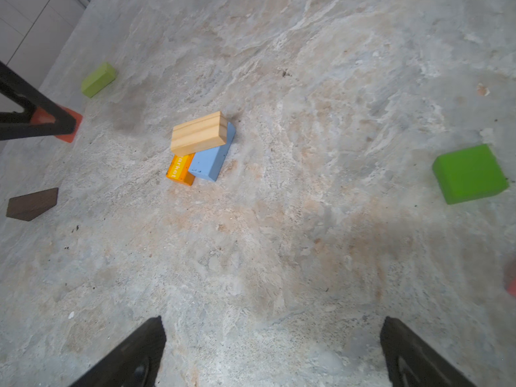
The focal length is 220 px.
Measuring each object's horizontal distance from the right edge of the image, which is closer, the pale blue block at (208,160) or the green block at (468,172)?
The green block
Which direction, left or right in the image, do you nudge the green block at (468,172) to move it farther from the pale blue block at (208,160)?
Right
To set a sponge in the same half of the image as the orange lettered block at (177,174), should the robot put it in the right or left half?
Left
